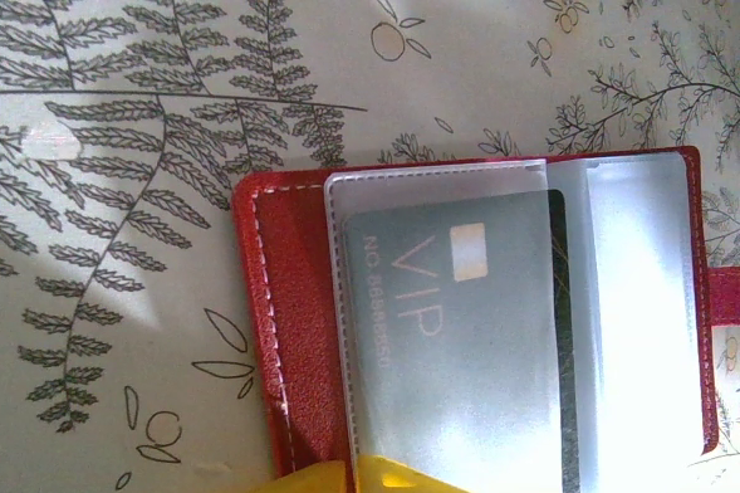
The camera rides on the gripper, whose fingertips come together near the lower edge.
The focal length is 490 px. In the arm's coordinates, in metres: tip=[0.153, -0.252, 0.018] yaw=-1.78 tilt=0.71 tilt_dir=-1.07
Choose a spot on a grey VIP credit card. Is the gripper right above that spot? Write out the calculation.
Grey VIP credit card: pixel (464, 321)
Where the gripper would land: (335, 473)
Gap right in the image ≈ 0.026 m
Gap up in the image ≈ 0.030 m
Image right, in the arm's axes = (cos(yaw), sin(yaw)) = (cos(-1.78), sin(-1.78)) = (-0.208, -0.978)
Image up, in the arm's axes = (-sin(yaw), cos(yaw)) = (0.978, -0.208)
Move = gap right · image right + gap up · image up = 0.026 · (-0.208, -0.978) + 0.030 · (0.978, -0.208) = (0.024, -0.032) m
New position = tip + move = (0.153, -0.252) + (0.024, -0.032) = (0.177, -0.284) m
Length of the move = √(0.024² + (-0.032)²) = 0.040 m
Lined up (within 0.02 m)? 0.040 ≥ 0.02, so no
